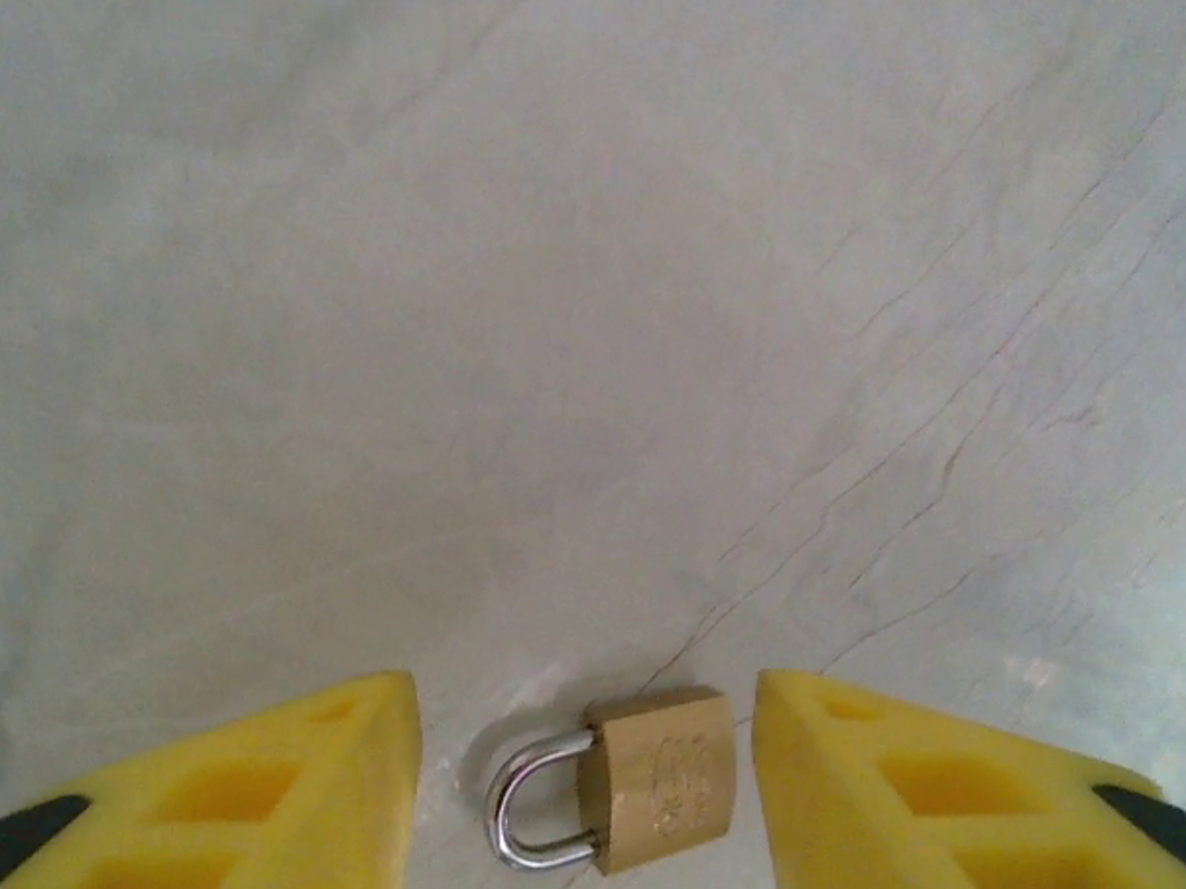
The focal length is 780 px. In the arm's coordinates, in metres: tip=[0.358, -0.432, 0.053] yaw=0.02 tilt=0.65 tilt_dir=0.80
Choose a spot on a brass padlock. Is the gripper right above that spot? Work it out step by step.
Brass padlock: at (653, 756)
Where the gripper would land: (494, 647)
Offset right in the picture ≈ 0.023 m
Offset up in the picture ≈ -0.018 m
Picture right, in the arm's axes = (cos(yaw), sin(yaw)) = (cos(0.02), sin(0.02)) = (1.000, 0.020)
Picture up, in the arm's axes = (-sin(yaw), cos(yaw)) = (-0.020, 1.000)
Move = offset right × picture right + offset up × picture up = 0.023 × (1.000, 0.020) + (-0.018) × (-0.020, 1.000) = (0.023, -0.018) m
Goal = tip + move = (0.358, -0.432) + (0.023, -0.018) = (0.381, -0.450) m
Distance to move = √(0.023² + (-0.018)²) = 0.029 m
Lined up (within 0.02 m)? 0.029 ≥ 0.02, so no
